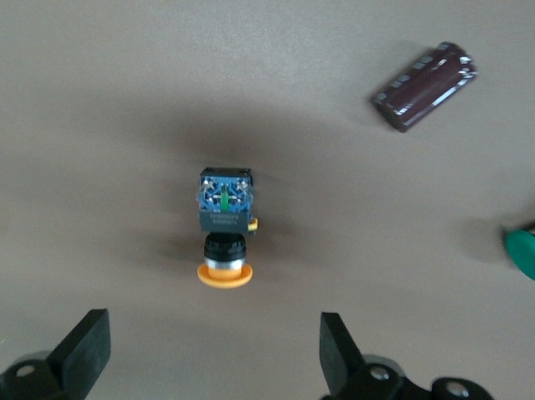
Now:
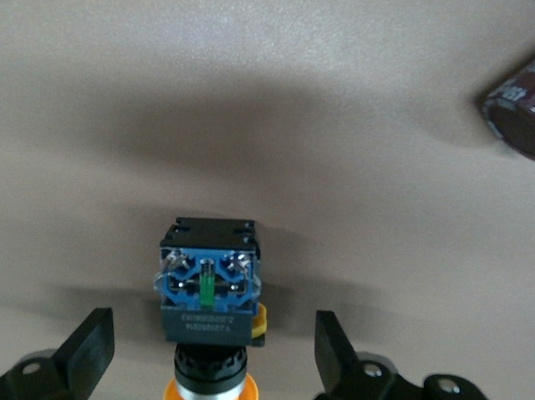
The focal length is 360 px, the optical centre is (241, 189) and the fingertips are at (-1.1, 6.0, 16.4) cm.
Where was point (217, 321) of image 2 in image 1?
[229, 218]
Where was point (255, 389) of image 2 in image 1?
[250, 269]
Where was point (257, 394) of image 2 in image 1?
[251, 271]
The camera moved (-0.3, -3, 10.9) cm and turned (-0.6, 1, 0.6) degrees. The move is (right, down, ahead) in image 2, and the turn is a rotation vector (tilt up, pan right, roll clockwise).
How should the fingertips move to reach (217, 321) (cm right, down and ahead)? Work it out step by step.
Same point in image 1: (229, 218)
Lens distortion: small
With the camera's turn undone = (229, 218) rotated by (0.6, -1, -0.6) degrees = (223, 214)
Shift in y = 214 - 321 = -107 px
Pixels from centre = 214 - 189 = 25 px
Depth = (focal length * move down - pixels from centre * move ahead) / shift = (360 * (-3) - 25 * 10.9) / (-107) = (-1080 - 272.5) / (-107) = -1352.5 / (-107) = 12.6 cm
Right of the camera = (x - centre x) * depth / focal length = (217 - 241) * 12.6 / 360 = -0.8 cm
Down from the camera = (y - centre y) * depth / focal length = (321 - 189) * 12.6 / 360 = 4.6 cm
Offset = (right, down, depth) - fingertips = (-0.8, 4.6, 12.6) - (-1.1, 6.0, 16.4) = (0.3, -1.4, -3.8) cm
Between the fingers? maybe
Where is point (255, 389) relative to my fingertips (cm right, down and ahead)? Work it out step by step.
Same point in image 1: (250, 269)
Lens distortion: small
With the camera's turn undone = (250, 269) rotated by (0.6, -1, -0.6) degrees = (245, 265)
Shift in y = 265 - 389 = -124 px
Pixels from centre = 265 - 189 = 76 px
Depth = (focal length * move down - pixels from centre * move ahead) / shift = (360 * (-3) - 76 * 10.9) / (-124) = (-1080 - 828.4) / (-124) = -1908.4 / (-124) = 15.4 cm
Right of the camera = (x - centre x) * depth / focal length = (255 - 241) * 15.4 / 360 = 0.6 cm
Down from the camera = (y - centre y) * depth / focal length = (389 - 189) * 15.4 / 360 = 8.6 cm
Offset = (right, down, depth) - fingertips = (0.6, 8.6, 15.4) - (-1.1, 6.0, 16.4) = (1.7, 2.6, -1.0) cm
Between the fingers? no
